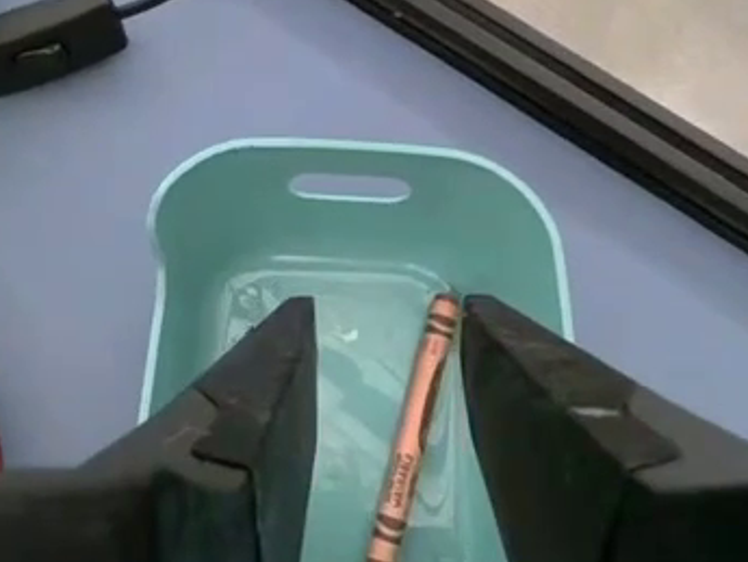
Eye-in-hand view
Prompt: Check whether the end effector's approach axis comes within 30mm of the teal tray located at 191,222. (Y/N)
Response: N

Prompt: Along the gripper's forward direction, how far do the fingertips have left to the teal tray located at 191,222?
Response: 3.4in

